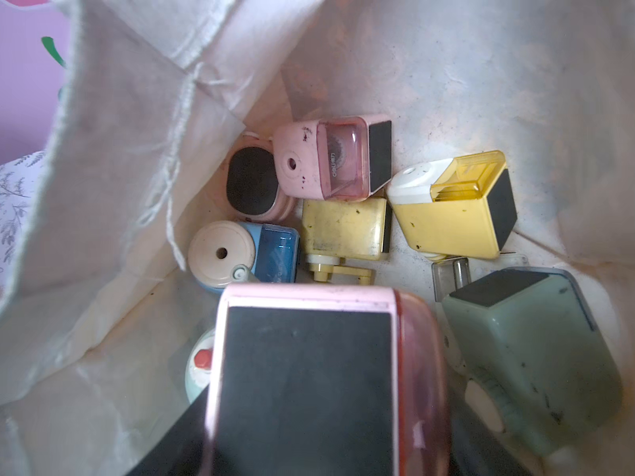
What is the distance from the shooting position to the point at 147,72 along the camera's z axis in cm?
7.3

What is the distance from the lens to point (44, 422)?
0.366 ft

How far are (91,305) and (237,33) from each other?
0.097m

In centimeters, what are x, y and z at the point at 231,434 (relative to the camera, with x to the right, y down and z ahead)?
(-2.0, 4.2, 6.3)

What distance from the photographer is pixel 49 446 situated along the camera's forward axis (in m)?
0.114

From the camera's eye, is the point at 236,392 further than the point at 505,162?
No

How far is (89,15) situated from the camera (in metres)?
0.061

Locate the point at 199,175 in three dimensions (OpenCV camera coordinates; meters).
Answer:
(-0.045, -0.022, 0.102)

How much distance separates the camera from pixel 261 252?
0.707 feet

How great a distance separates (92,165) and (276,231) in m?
0.153

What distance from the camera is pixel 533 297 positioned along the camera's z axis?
13.8cm

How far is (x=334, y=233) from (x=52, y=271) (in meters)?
0.189

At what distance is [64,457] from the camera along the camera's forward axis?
0.392ft

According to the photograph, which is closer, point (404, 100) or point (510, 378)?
point (510, 378)

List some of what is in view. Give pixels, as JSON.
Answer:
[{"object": "pink sharpener", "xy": [307, 371]}]

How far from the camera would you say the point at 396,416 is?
0.202 ft

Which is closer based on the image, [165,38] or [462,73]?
[165,38]

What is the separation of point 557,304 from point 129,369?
234 millimetres
